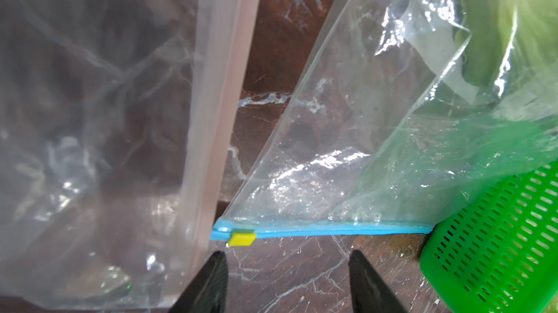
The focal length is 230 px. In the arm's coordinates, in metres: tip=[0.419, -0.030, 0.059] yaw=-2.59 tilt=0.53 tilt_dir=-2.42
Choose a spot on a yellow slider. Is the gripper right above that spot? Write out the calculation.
Yellow slider: at (241, 239)
Where the gripper would land: (252, 203)
Gap right in the image ≈ -0.009 m
Gap up in the image ≈ -0.017 m
Image right, in the arm's axes = (cos(yaw), sin(yaw)) = (cos(-2.59), sin(-2.59)) = (-0.852, -0.524)
Image up, in the arm's axes = (-sin(yaw), cos(yaw)) = (0.524, -0.852)
Move = gap right · image right + gap up · image up = -0.009 · (-0.852, -0.524) + (-0.017) · (0.524, -0.852) = (-0.001, 0.019) m
New position = tip + move = (0.419, -0.030) + (-0.001, 0.019) = (0.418, -0.011) m
Length of the move = √((-0.001)² + 0.019²) = 0.019 m
Lined up (within 0.02 m)? 0.019 < 0.02, so yes
